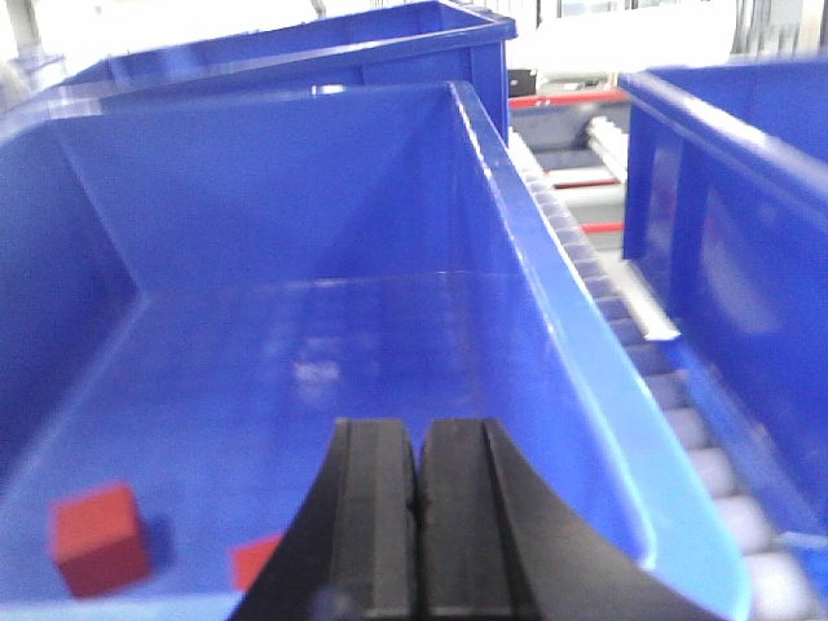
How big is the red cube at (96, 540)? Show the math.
True span ≈ 4.8 cm
Edge pixels: (82, 494), (111, 588)
Span in pixels = sqrt((111 - 82)^2 + (588 - 494)^2) = 98 px
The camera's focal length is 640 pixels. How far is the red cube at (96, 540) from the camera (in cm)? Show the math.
Distance = focal length * true span / span in pixels = 640 * 4.8 / 98 = 31.3 cm
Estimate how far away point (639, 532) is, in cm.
12.2
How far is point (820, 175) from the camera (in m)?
0.284
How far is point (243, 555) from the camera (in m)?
0.288
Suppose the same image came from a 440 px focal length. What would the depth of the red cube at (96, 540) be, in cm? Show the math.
Distance = focal length * true span / span in pixels = 440 * 4.8 / 98 = 21.6 cm
